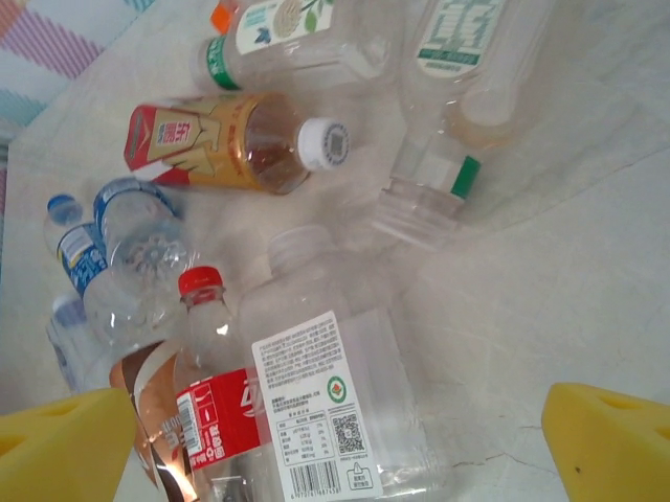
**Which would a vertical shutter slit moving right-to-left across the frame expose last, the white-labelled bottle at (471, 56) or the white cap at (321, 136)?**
The white cap.

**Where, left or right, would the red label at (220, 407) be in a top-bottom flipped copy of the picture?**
Left.

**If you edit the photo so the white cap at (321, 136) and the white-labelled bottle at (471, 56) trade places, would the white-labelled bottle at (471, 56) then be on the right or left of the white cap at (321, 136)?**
Left.

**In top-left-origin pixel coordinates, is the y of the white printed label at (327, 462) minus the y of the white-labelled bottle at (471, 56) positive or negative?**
Positive.

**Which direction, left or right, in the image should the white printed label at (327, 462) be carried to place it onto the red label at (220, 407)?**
Left.

